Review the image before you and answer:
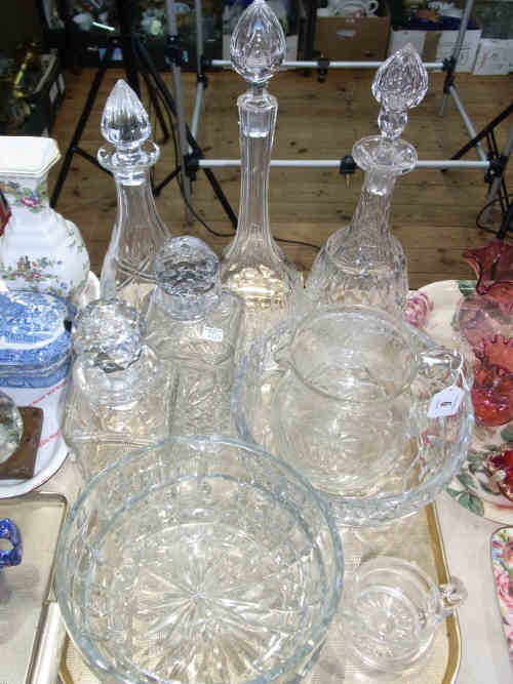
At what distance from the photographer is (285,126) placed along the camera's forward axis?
7.00ft

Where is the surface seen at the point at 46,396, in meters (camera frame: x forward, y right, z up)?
(0.75, -0.25, -0.07)

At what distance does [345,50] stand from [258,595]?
2110mm

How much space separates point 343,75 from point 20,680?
7.69 feet

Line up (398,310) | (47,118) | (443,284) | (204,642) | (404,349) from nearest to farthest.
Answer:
(204,642)
(404,349)
(398,310)
(443,284)
(47,118)

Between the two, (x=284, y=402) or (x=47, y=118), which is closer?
(x=284, y=402)

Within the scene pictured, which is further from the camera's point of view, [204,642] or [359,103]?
[359,103]

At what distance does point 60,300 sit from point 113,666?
447 mm

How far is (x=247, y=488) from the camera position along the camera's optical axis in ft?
1.92

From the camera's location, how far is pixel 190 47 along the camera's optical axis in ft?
7.29

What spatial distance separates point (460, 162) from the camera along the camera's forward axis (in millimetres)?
1475

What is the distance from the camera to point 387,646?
1.81ft

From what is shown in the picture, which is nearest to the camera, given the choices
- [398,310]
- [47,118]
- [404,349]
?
[404,349]

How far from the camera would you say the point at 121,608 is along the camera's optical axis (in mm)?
533

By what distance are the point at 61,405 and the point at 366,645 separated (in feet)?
1.38

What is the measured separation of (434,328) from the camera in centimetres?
88

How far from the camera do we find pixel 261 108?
2.09 feet

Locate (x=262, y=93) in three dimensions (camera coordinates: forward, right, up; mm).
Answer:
(647, 6, 258)

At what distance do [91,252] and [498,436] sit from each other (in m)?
1.21

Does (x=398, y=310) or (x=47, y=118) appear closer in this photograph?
(x=398, y=310)

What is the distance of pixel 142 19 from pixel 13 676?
7.18ft

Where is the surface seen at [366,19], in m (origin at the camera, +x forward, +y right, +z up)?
(2.12, 0.38, 1.10)

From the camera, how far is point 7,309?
722 millimetres
